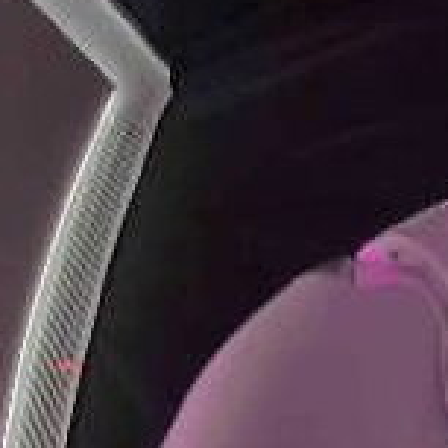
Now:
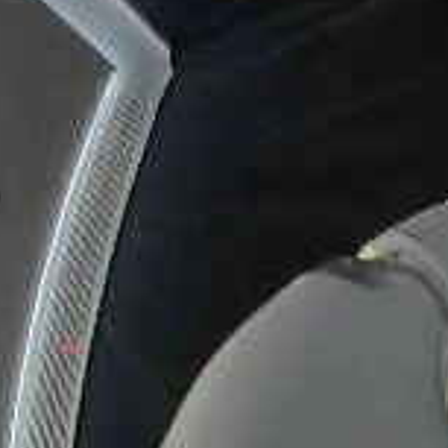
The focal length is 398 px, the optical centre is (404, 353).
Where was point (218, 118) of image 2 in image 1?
[216, 141]
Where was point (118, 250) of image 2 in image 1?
[114, 268]
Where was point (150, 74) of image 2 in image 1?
[149, 94]
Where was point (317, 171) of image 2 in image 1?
[316, 199]
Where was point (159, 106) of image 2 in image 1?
[157, 127]
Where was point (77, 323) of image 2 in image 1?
[71, 339]
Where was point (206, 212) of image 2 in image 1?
[204, 235]
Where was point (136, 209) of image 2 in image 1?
[132, 227]
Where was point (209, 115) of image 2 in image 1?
[208, 138]
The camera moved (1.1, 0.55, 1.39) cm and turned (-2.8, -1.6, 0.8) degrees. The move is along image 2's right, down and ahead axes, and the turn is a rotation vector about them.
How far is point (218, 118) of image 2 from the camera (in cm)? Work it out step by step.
Same point in image 1: (216, 141)
Lens distortion: too large to triangulate
Depth ≈ 97.6 cm
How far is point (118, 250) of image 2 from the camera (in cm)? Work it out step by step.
Same point in image 1: (114, 268)
Lens distortion: too large to triangulate
Depth ≈ 110.5 cm
